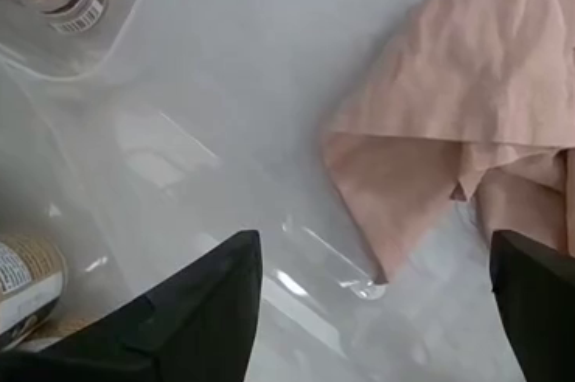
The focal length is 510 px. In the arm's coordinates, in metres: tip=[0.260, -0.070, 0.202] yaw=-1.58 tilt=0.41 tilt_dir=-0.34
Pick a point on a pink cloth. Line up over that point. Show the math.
Pink cloth: at (512, 117)
Going straight down, the gripper lands at: (305, 201)
Gap right in the image ≈ 0.107 m
Gap up in the image ≈ 0.048 m
Image right, in the arm's axes = (cos(yaw), sin(yaw)) = (cos(-1.58), sin(-1.58)) = (-0.009, -1.000)
Image up, in the arm's axes = (-sin(yaw), cos(yaw)) = (1.000, -0.009)
Move = gap right × image right + gap up × image up = 0.107 × (-0.009, -1.000) + 0.048 × (1.000, -0.009) = (0.047, -0.107) m
Goal = tip + move = (0.260, -0.070) + (0.047, -0.107) = (0.307, -0.177) m
Distance to move = √(0.047² + (-0.107)²) = 0.117 m
Lined up to begin with (within 0.02 m)? 0.117 ≥ 0.02, so no
